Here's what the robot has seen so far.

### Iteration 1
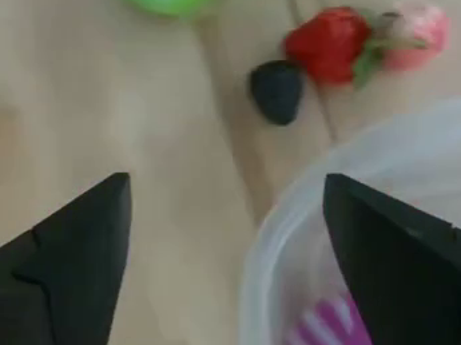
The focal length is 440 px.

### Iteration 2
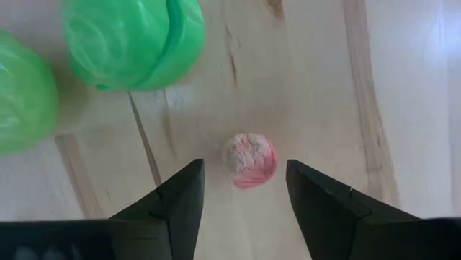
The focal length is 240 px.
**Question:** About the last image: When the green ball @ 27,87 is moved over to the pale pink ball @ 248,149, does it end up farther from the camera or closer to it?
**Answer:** farther

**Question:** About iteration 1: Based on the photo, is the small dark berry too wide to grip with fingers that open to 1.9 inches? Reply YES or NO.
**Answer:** NO

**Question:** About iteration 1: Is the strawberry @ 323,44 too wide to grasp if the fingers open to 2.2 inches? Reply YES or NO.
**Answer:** NO

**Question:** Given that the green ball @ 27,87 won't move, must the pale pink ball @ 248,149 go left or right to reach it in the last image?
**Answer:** left

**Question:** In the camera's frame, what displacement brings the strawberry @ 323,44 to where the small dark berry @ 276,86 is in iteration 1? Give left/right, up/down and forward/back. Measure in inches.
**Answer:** left: 0.7 inches; down: 0.6 inches; forward: 0.3 inches

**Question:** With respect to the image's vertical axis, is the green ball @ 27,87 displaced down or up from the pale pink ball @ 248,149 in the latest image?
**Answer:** up

